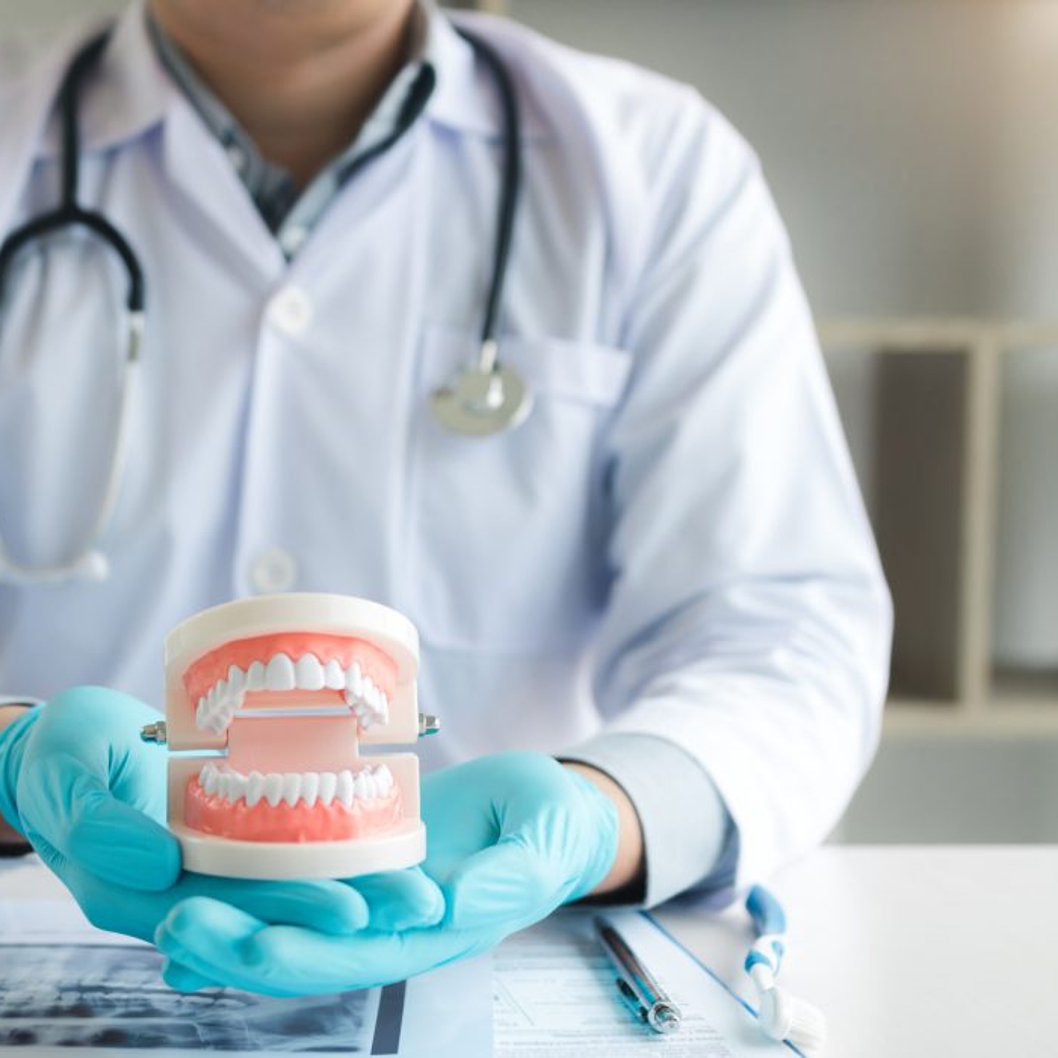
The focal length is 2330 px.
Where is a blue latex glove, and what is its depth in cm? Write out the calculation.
Location: (473, 857)
Opposite edges: (170, 984), (614, 807)
Size in the image = sqrt((614 - 170)**2 + (984 - 807)**2) = 478 px
Real size ~ 16.1 cm
Depth = focal length * real size / size in the image = 2330 * 16.1 / 478 = 78.5 cm
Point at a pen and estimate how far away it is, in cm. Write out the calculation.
Location: (637, 981)
Opposite edges: (596, 919), (670, 1031)
Size in the image = sqrt((670 - 596)**2 + (1031 - 919)**2) = 134 px
Real size ~ 4.6 cm
Depth = focal length * real size / size in the image = 2330 * 4.6 / 134 = 80.0 cm
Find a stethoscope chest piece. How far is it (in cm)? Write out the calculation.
Location: (481, 401)
Opposite edges: (433, 408), (528, 395)
Size in the image = sqrt((528 - 433)**2 + (408 - 395)**2) = 96 px
Real size ~ 4.6 cm
Depth = focal length * real size / size in the image = 2330 * 4.6 / 96 = 111.6 cm
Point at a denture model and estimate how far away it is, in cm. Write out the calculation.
Location: (292, 736)
Opposite edges: (286, 594), (298, 875)
Size in the image = sqrt((298 - 286)**2 + (875 - 594)**2) = 281 px
Real size ~ 9.1 cm
Depth = focal length * real size / size in the image = 2330 * 9.1 / 281 = 75.5 cm
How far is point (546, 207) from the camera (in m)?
1.147
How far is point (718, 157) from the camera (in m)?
1.167
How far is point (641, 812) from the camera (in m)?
0.892
